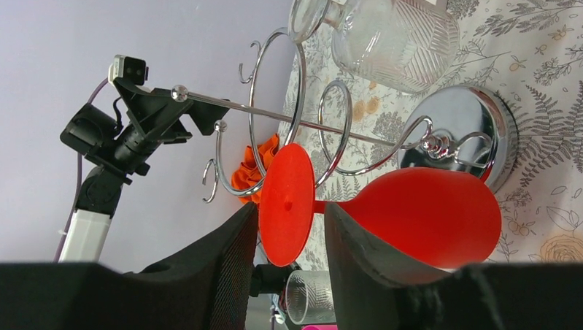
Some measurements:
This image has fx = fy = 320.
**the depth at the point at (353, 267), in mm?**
76

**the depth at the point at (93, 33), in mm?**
743

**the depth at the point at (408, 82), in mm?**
236

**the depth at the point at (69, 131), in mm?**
461

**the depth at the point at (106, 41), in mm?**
754

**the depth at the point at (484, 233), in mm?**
229

